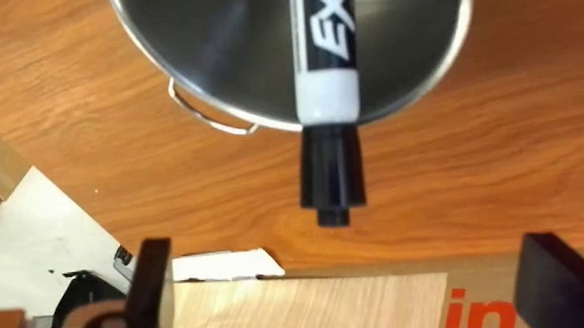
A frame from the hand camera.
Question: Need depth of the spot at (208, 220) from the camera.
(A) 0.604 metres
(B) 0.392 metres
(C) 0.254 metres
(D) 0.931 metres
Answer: B

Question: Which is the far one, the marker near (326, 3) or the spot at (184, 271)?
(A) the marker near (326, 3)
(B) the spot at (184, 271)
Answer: B

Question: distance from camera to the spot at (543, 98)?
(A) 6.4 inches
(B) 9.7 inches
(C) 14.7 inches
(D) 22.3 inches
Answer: B

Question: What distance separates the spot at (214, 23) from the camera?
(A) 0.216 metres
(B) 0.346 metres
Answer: A

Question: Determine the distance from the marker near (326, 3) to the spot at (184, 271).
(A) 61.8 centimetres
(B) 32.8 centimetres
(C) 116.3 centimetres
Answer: B

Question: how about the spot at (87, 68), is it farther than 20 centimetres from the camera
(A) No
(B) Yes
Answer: B

